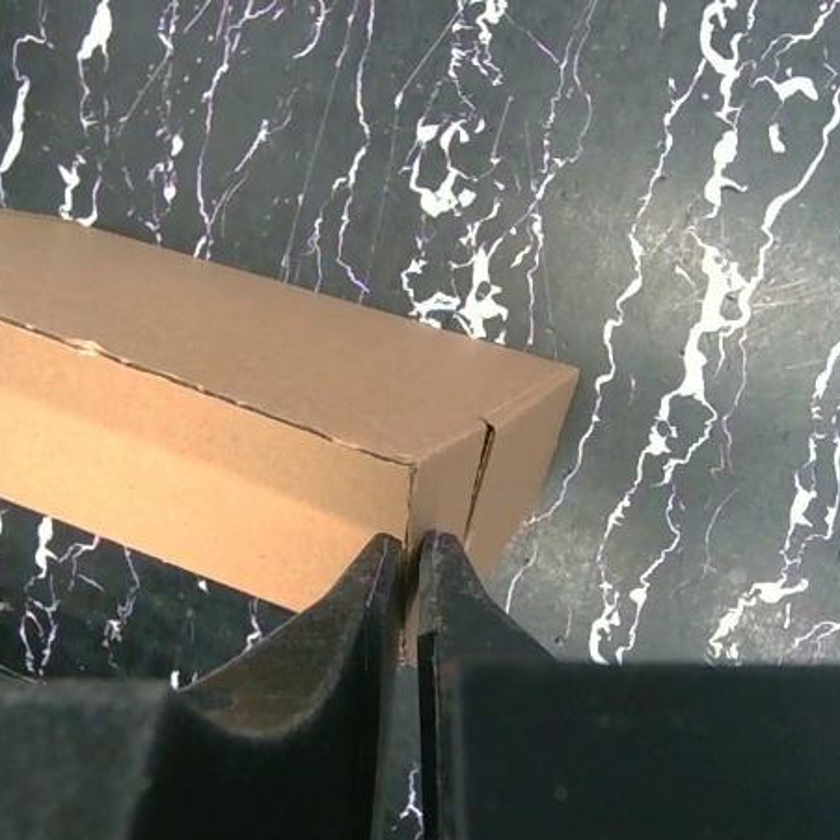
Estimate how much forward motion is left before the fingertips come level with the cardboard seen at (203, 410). 1.6 inches
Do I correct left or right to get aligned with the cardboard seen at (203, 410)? Left
